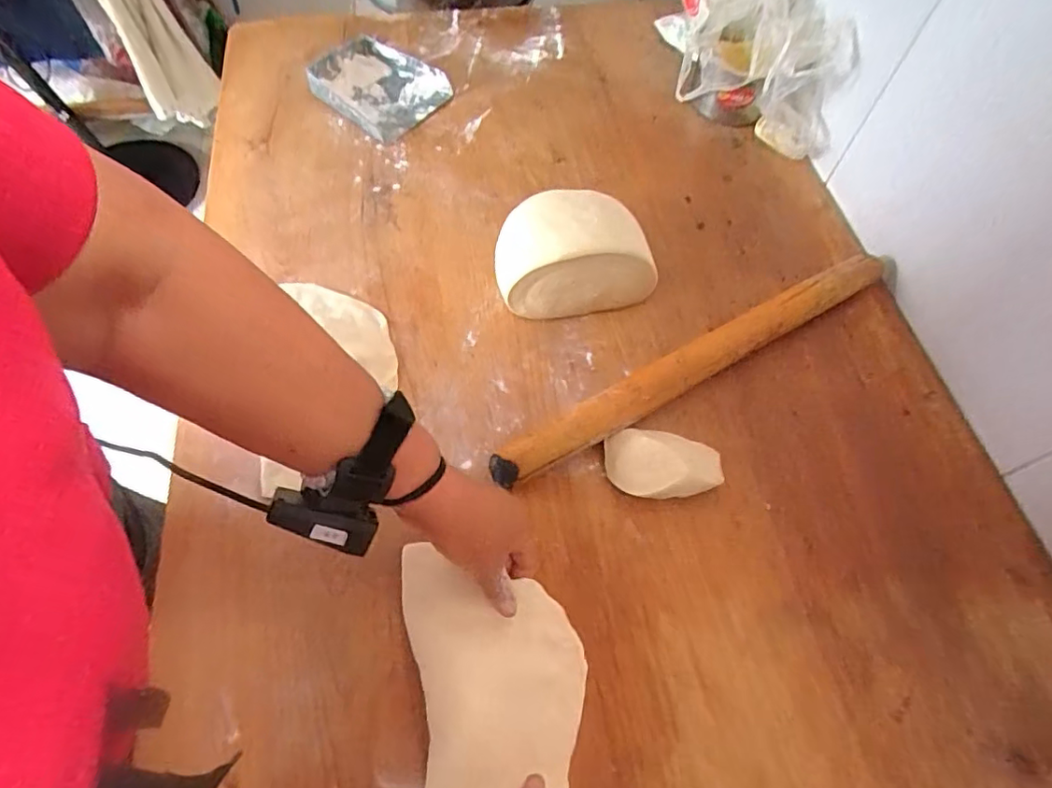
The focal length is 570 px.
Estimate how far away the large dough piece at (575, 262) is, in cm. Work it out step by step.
Edge pixels: (493, 262), (656, 263)
True size ~ 16.9 cm
Apparent size = sqrt((656 - 493)**2 + (263 - 262)**2) = 163 px
Distance = focal length * true size / apparent size = 570 * 16.9 / 163 = 59.1 cm
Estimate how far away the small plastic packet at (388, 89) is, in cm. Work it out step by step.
Edge pixels: (330, 50), (425, 120)
True size ~ 15.8 cm
Apparent size = sqrt((425 - 330)**2 + (120 - 50)**2) = 118 px
Distance = focal length * true size / apparent size = 570 * 15.8 / 118 = 76.3 cm
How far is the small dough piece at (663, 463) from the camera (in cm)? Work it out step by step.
Edge pixels: (603, 459), (723, 472)
True size ~ 10.6 cm
Apparent size = sqrt((723 - 603)**2 + (472 - 459)**2) = 121 px
Distance = focal length * true size / apparent size = 570 * 10.6 / 121 = 49.9 cm
